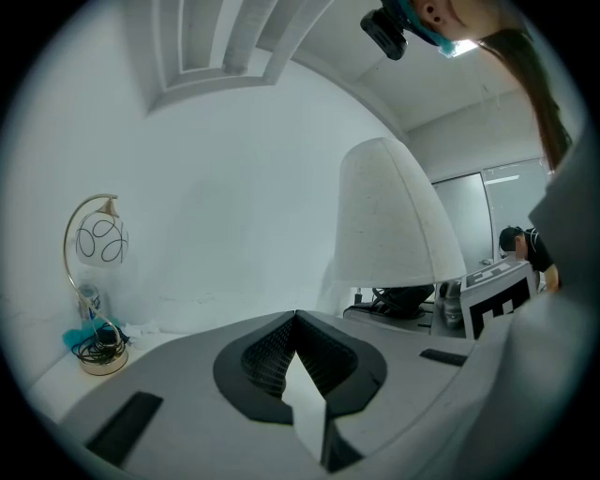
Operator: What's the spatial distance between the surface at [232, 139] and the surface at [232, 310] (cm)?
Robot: I get 66.8 centimeters.
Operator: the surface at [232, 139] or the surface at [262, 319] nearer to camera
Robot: The nearer one is the surface at [262, 319].
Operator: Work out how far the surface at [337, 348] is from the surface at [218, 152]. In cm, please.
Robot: It's about 64.5 centimeters.
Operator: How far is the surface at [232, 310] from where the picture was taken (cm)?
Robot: I'd estimate 44.8 centimeters.
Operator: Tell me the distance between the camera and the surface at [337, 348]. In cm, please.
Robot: 6.2 centimeters or so.
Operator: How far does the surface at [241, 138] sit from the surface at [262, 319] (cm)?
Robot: Around 66.4 centimeters, point to point.
